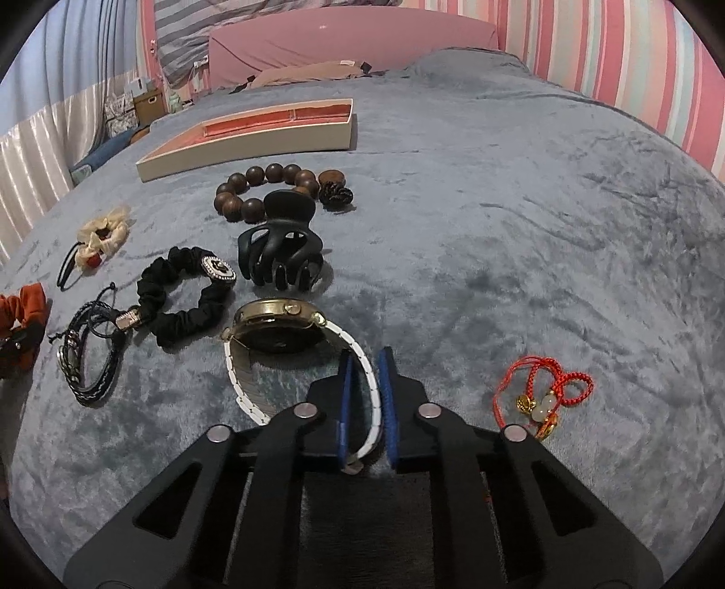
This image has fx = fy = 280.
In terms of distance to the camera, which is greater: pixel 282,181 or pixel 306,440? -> pixel 282,181
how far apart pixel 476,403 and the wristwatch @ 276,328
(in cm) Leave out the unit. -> 9
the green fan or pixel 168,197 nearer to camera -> No green fan in this image.
